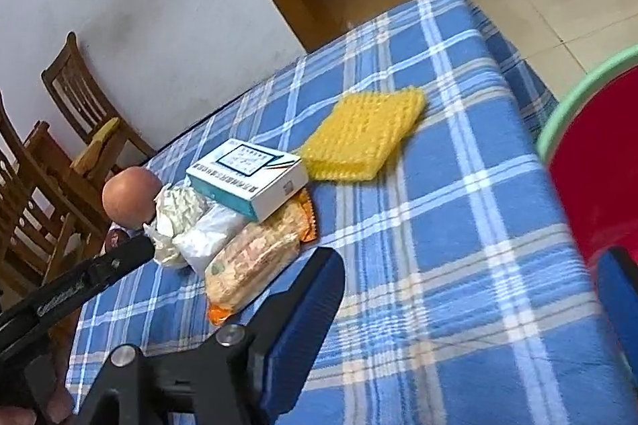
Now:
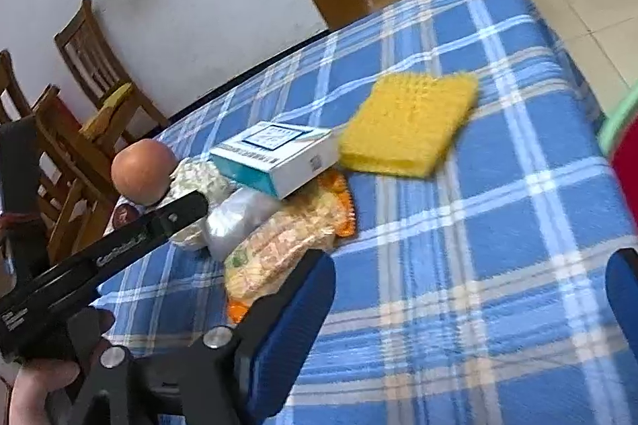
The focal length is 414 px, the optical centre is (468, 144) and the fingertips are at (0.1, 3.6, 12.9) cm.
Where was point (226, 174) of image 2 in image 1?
[204, 194]
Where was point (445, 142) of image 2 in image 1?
[394, 151]
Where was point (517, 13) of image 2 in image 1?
[465, 28]
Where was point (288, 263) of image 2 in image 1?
[260, 267]
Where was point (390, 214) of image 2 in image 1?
[348, 220]
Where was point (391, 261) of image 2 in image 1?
[347, 261]
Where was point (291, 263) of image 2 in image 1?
[266, 266]
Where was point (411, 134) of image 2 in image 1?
[363, 146]
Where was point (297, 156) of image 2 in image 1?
[273, 183]
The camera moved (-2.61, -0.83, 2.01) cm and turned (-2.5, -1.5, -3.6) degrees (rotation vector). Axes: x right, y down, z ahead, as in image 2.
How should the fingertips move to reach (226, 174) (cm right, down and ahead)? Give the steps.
In image 1: (204, 194)
Lens distortion: too large to triangulate
Depth by eye ≈ 23.7 cm
Right of the camera ≈ -15.8 cm
Down from the camera ≈ 1.9 cm
Offset = (right, down, depth) - fingertips = (-15.8, 1.9, 23.7) - (0.1, 3.6, 12.9) = (-15.9, -1.7, 10.8) cm
Between the fingers? no
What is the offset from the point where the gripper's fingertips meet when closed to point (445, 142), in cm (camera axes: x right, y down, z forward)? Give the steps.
In image 1: (394, 151)
Lens distortion: small
With the camera's turn undone = (394, 151) rotated by (2.5, 1.5, 3.6) degrees = (405, 129)
Parallax in x = 405 - 445 = -40 px
Pixels from centre = 405 - 468 = -63 px
Depth = (focal length · move right - pixels from centre · move ahead) / parallax = (414 · (-2.61) - (-63) · 2.01) / (-40) = (-1080.54 - (-126.63)) / (-40) = -953.91 / (-40) = 23.8 cm
Right of the camera = (x - centre x) · depth / focal length = (445 - 468) · 23.8 / 414 = -1.3 cm
Down from the camera = (y - centre y) · depth / focal length = (142 - 144) · 23.8 / 414 = -0.1 cm
Offset = (right, down, depth) - fingertips = (-1.3, -0.1, 23.8) - (0.1, 3.6, 12.9) = (-1.4, -3.7, 10.9) cm
Between the fingers? no
